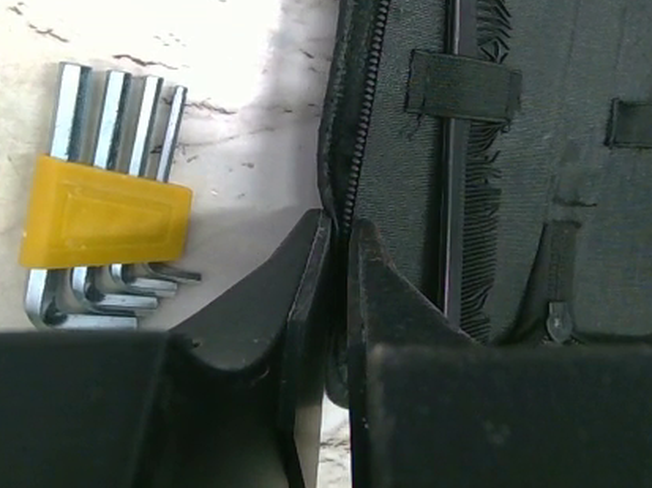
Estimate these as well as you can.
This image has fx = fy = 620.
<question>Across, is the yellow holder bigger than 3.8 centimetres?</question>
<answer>No</answer>
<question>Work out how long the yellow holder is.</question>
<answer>3.3 centimetres</answer>
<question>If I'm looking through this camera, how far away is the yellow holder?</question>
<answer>13.0 centimetres</answer>
